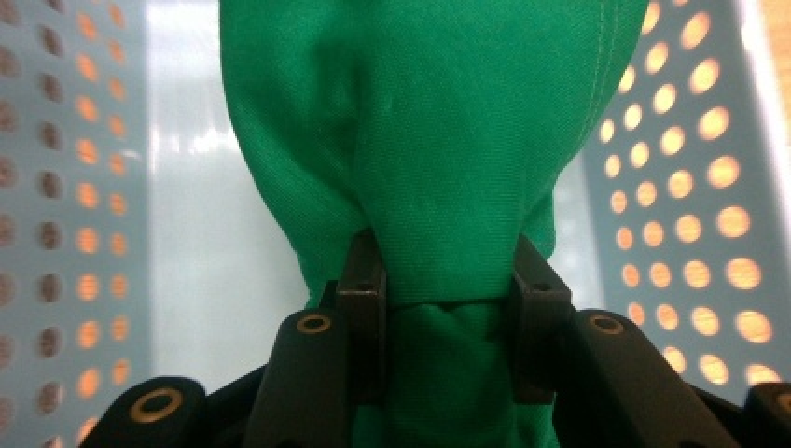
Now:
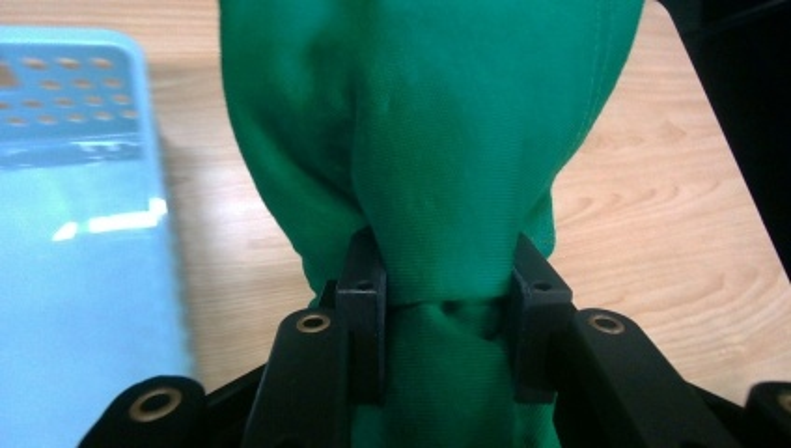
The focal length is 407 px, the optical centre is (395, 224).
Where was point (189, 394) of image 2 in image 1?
on the gripper
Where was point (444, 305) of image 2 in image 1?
moved
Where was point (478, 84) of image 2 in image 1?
moved
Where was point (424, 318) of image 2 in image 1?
moved
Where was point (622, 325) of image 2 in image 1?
on the gripper
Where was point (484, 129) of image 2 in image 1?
moved
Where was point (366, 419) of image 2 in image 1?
moved
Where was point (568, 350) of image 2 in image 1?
on the gripper
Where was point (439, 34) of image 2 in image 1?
moved
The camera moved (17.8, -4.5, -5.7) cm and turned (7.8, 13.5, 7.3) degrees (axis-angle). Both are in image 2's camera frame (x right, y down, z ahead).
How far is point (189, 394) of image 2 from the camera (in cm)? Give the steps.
In image 1: it moves with the camera, so can't triangulate
Estimated depth: about 5.8 cm
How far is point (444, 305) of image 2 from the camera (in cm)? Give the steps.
In image 1: it moved, so can't triangulate
Estimated depth: about 8.3 cm
